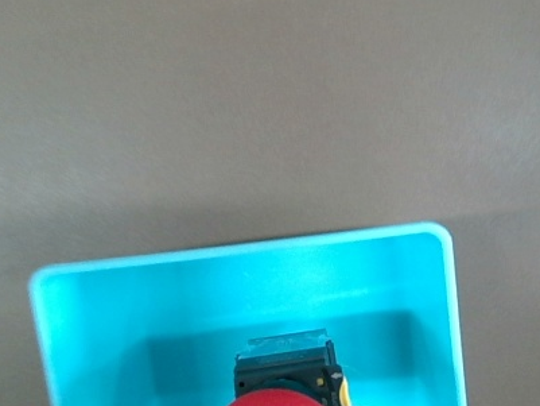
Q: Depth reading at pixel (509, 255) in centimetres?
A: 22.9 centimeters
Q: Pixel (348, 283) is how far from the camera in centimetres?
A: 23.9 centimeters
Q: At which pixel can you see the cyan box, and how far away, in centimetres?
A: (92, 358), 20.4 centimeters
